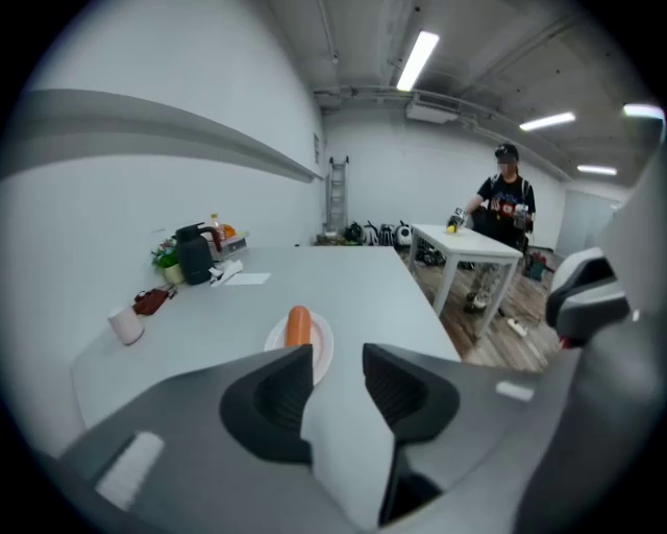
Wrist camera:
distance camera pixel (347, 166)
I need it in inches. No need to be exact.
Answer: Approx. 112 in
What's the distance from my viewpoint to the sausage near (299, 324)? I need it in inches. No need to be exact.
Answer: Approx. 11 in
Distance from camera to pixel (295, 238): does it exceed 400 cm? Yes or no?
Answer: No
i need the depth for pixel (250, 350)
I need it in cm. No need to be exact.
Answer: Approx. 26 cm
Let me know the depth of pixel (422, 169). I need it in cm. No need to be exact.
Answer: Approx. 276 cm
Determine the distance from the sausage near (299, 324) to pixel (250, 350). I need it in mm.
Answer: Approx. 112 mm
